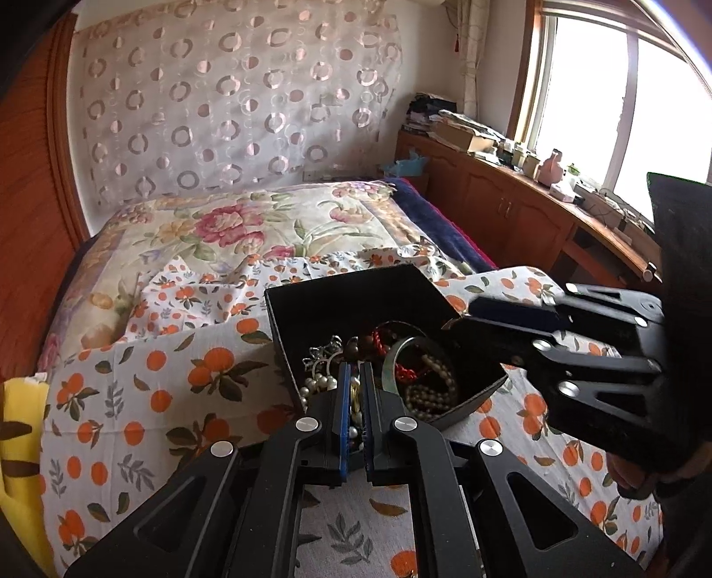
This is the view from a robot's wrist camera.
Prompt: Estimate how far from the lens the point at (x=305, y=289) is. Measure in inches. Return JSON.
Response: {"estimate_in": 7.8}

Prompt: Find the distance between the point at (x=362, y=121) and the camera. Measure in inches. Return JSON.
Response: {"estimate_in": 66.0}

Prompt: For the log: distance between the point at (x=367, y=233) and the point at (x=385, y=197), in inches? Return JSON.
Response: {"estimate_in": 15.0}

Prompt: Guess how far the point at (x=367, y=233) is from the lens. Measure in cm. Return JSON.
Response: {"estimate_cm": 91.3}

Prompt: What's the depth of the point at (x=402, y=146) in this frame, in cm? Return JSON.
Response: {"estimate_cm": 186.2}

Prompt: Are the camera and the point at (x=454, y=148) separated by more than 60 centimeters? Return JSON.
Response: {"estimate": true}

